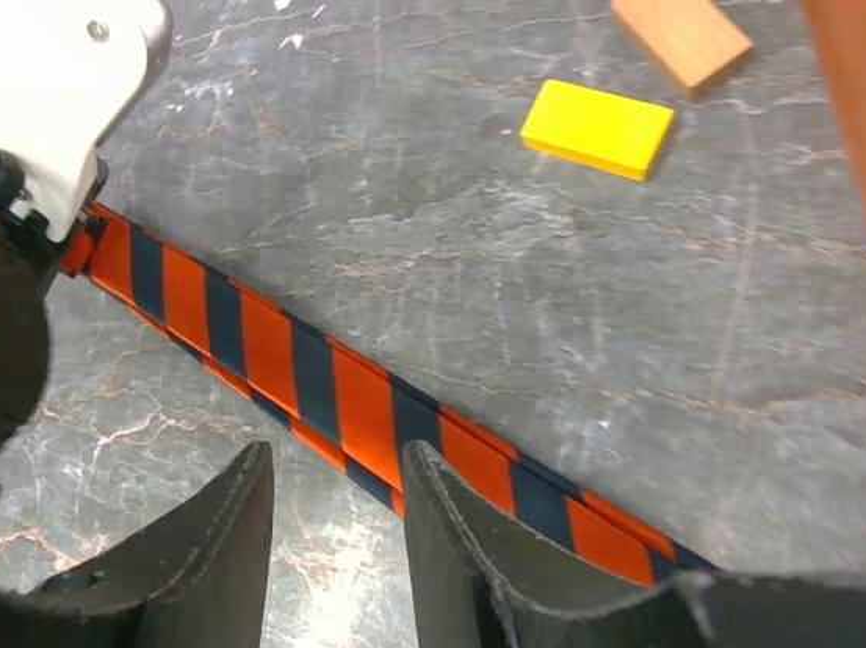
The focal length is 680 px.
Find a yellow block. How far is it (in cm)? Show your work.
Pixel: (603, 129)
Edges: (533, 108), (659, 146)
Size in pixels = √((659 − 533)² + (146 − 108)²) = 132 px
Actual size ≈ 5.0 cm
Distance from the camera = focal length × actual size / size in pixels = 680 × 5.0 / 132 = 25.8 cm
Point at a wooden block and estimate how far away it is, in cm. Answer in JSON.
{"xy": [681, 30], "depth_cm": 25.1}
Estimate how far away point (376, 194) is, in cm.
30.3
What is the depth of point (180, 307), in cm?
32.2
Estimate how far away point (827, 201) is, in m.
0.235
